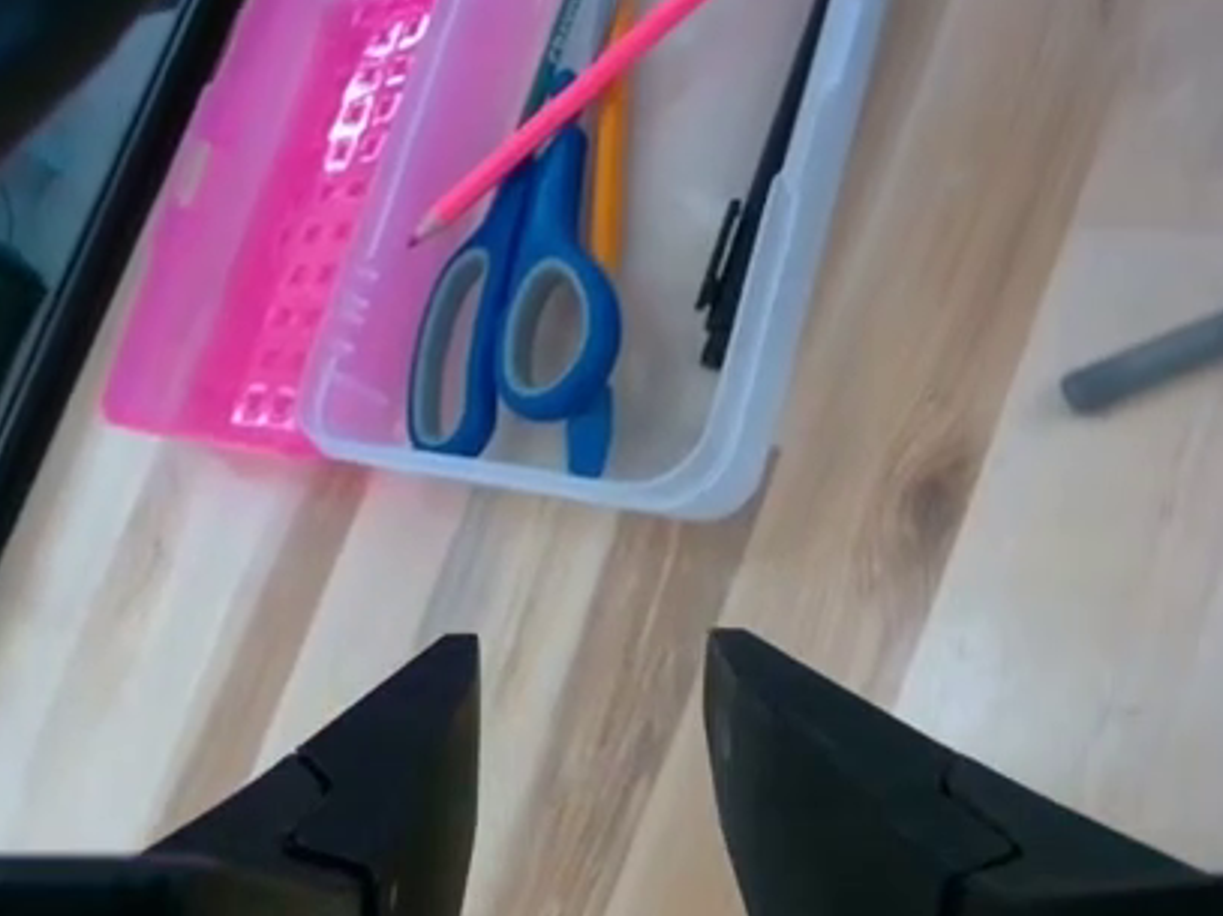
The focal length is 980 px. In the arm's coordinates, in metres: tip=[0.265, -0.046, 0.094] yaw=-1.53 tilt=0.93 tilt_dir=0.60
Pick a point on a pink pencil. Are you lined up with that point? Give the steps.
Pink pencil: at (686, 7)
Spot straight below the gripper: (885, 785)
Error right in the image ≈ -0.017 m
Error up in the image ≈ 0.207 m
Image right, in the arm's axes = (cos(yaw), sin(yaw)) = (cos(-1.53), sin(-1.53)) = (0.041, -0.999)
Image up, in the arm's axes = (-sin(yaw), cos(yaw)) = (0.999, 0.041)
Move = error right × image right + error up × image up = -0.017 × (0.041, -0.999) + 0.207 × (0.999, 0.041) = (0.206, 0.025) m
Goal = tip + move = (0.265, -0.046) + (0.206, 0.025) = (0.471, -0.021) m
Distance to move = √(0.206² + 0.025²) = 0.208 m
Lined up (within 0.02 m)? 0.208 ≥ 0.02, so no
